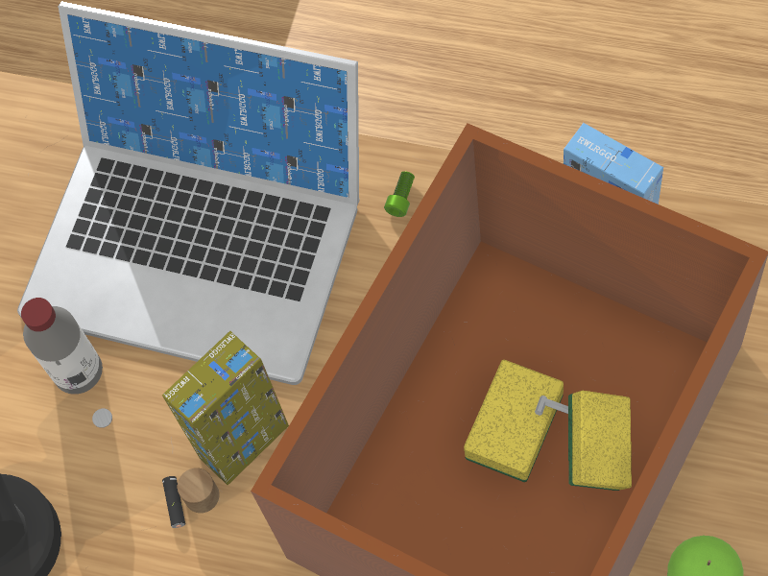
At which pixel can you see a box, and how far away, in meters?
[227,407], 1.503 meters

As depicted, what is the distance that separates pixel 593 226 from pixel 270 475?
1.300ft

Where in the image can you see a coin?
(102, 418)

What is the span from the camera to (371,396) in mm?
1578

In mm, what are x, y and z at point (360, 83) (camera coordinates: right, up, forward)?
(-38, 328, 2623)

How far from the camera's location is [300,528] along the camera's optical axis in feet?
4.70

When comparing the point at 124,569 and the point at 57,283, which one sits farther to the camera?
the point at 57,283

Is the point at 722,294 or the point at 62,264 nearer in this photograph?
the point at 722,294

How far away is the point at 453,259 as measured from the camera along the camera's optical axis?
5.398 feet

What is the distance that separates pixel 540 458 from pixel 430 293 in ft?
0.64

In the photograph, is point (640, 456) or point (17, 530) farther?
point (640, 456)

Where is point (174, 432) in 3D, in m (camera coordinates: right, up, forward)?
(-0.212, -0.146, 1.662)

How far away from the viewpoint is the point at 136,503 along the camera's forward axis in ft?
5.36

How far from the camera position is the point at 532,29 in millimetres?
2637

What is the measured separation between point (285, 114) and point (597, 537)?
1.719 feet

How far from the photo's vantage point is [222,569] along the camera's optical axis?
1.60 meters

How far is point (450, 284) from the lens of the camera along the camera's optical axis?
167.8cm

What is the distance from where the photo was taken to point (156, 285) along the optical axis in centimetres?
171.9

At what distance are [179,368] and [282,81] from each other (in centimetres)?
31.4
